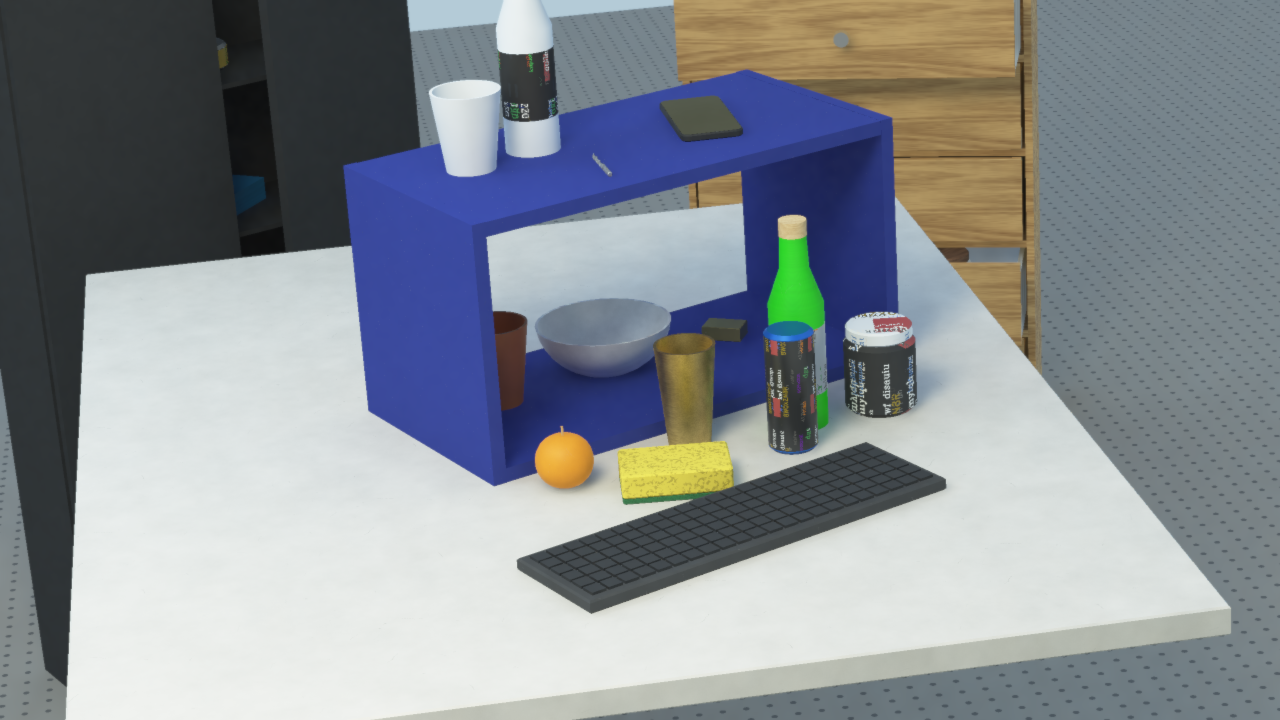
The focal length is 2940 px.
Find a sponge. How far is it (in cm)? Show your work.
Position in the image: (674, 472)
Endpoints: (619, 477), (732, 468)
Size in pixels = √((732 - 619)² + (477 - 468)²) = 113 px
Physical size ≈ 11.6 cm
Depth = focal length · physical size / size in pixels = 2940 · 11.6 / 113 = 301.8 cm
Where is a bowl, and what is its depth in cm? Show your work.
Position in the image: (603, 335)
Endpoints: (538, 338), (659, 338)
Size in pixels = 659 - 538 = 121 px
Physical size ≈ 13.5 cm
Depth = focal length · physical size / size in pixels = 2940 · 13.5 / 121 = 328.0 cm
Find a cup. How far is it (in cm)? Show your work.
Position in the image: (467, 125)
Endpoints: (437, 128), (497, 128)
Size in pixels = 497 - 437 = 60 px
Physical size ≈ 6.3 cm
Depth = focal length · physical size / size in pixels = 2940 · 6.3 / 60 = 308.7 cm
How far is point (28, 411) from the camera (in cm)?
406.0
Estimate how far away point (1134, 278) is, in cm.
554.5
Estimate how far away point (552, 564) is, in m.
2.84
